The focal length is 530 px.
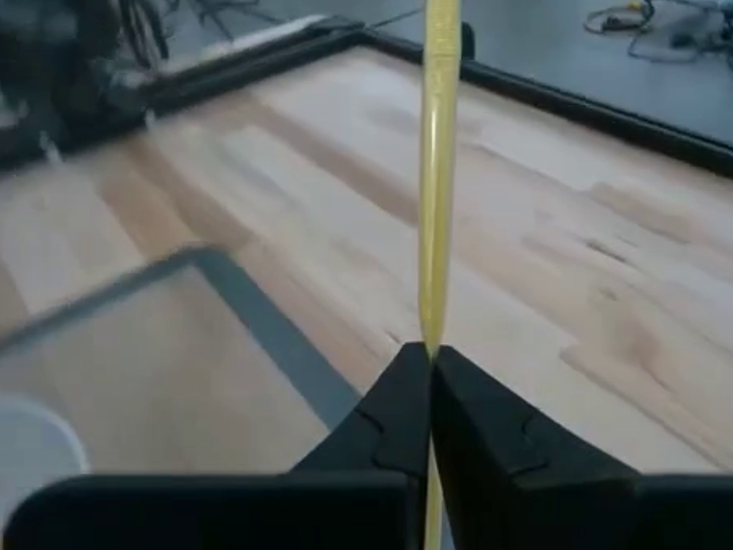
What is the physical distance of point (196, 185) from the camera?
1.610ft

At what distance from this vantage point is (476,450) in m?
0.071

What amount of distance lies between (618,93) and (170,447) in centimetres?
282.3

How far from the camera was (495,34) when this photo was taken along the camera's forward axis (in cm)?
325.2

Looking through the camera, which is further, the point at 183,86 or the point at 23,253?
the point at 183,86

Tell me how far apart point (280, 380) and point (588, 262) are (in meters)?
0.219

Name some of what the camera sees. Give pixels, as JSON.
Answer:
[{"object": "thin yellow utensil", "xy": [439, 144]}]

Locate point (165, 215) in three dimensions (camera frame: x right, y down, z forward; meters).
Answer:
(-0.173, -0.051, 0.457)

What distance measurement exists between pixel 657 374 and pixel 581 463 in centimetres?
26.4

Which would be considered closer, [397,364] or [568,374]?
[397,364]

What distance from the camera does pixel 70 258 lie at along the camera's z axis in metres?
0.427

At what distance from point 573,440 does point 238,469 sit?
0.239 meters

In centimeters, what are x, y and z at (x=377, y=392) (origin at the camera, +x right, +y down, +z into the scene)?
(0.2, 1.8, 8.1)

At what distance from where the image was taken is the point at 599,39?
303.0 centimetres

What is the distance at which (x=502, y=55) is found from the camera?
9.828 feet

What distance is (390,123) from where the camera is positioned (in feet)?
1.784

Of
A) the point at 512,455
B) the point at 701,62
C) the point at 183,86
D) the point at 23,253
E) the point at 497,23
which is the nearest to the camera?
the point at 512,455

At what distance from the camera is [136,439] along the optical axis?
0.958 ft
